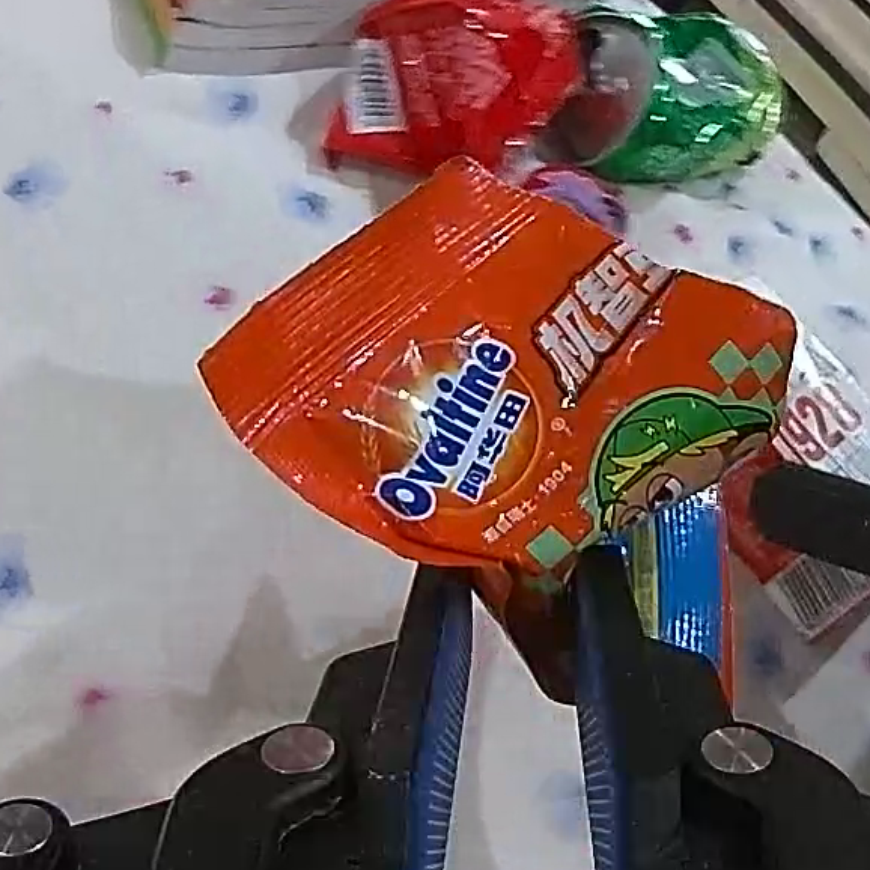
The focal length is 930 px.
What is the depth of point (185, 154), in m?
0.247
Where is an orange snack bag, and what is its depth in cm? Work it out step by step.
Location: (482, 380)
Endpoints: (406, 556), (579, 215)
Size in the image = √((579 − 406)² + (556 − 215)²) = 382 px
Physical size ≈ 4.7 cm
Distance = focal length × physical size ÷ size in the image = 930 × 4.7 ÷ 382 = 11.4 cm
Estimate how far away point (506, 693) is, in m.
0.177
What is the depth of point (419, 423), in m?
0.104
